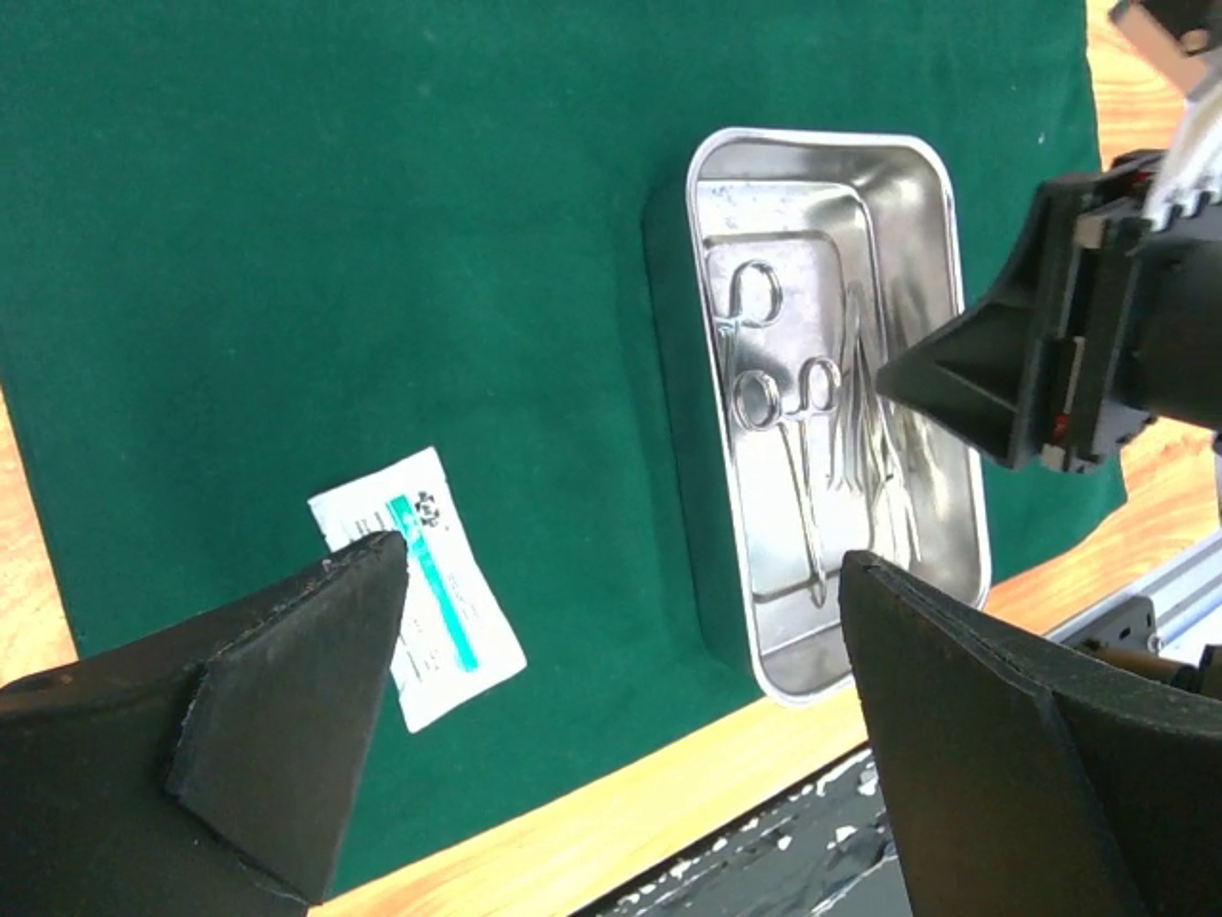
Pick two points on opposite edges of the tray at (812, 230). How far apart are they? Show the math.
Real size ≈ 23.7 cm
Edge pixels: (790, 132), (846, 675)
Size in pixels = sqrt((846 - 790)^2 + (675 - 132)^2) = 546 px
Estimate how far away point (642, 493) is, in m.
0.322
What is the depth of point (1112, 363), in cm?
23.0
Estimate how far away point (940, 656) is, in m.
0.100
